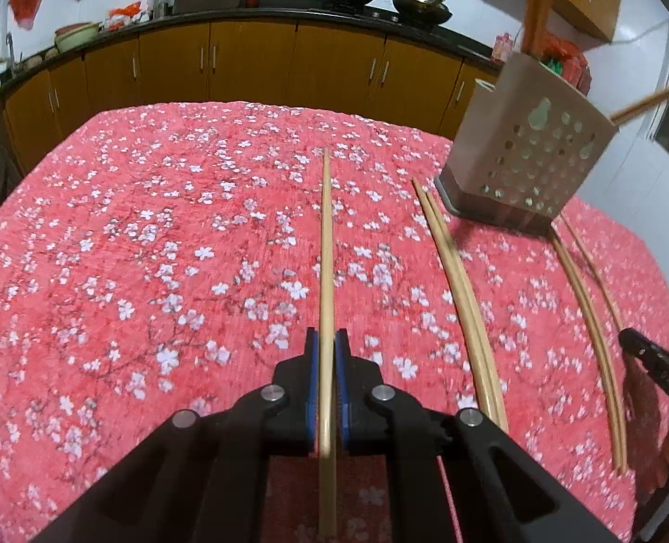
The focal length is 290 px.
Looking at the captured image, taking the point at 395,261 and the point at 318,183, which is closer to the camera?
the point at 395,261

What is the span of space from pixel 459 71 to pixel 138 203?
1420 millimetres

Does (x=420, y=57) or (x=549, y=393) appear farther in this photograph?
(x=420, y=57)

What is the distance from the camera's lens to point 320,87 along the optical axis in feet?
3.575

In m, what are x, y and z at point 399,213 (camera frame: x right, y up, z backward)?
(0.048, 0.043, -0.205)

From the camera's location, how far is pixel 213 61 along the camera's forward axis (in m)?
0.927

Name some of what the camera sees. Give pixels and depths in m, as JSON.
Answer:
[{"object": "wooden chopstick", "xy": [326, 244], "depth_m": 0.167}, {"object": "red floral tablecloth", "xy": [140, 244], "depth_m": 0.146}, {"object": "beige perforated utensil holder", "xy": [528, 151], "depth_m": 0.165}]

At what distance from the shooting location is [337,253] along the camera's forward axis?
169 millimetres

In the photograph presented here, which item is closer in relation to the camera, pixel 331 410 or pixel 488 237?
pixel 331 410

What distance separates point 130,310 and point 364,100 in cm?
133.4

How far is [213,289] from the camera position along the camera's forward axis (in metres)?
0.138

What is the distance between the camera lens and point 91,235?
14.1cm

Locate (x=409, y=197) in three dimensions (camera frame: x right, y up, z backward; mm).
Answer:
(61, 60, -223)

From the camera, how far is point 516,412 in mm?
121

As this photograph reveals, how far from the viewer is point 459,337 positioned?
0.147m

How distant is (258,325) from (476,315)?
0.124 meters

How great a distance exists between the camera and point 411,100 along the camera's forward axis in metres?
1.139

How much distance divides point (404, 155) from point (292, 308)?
0.207 meters
